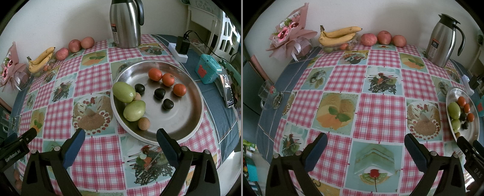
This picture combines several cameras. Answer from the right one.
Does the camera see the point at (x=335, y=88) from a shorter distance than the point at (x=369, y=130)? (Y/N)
N
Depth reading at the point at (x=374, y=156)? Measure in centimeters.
17.9
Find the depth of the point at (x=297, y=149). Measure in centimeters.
18.8
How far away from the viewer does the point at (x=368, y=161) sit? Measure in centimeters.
17.4
